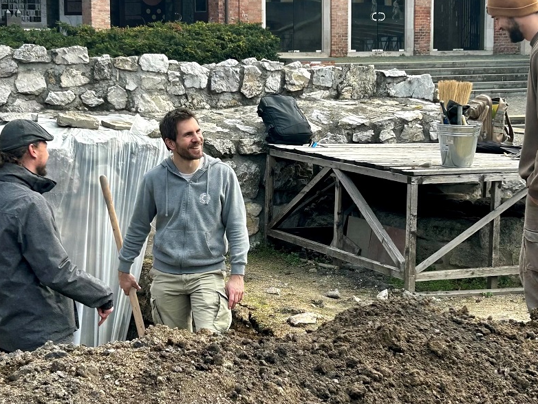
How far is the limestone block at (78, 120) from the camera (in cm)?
774.6
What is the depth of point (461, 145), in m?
7.12
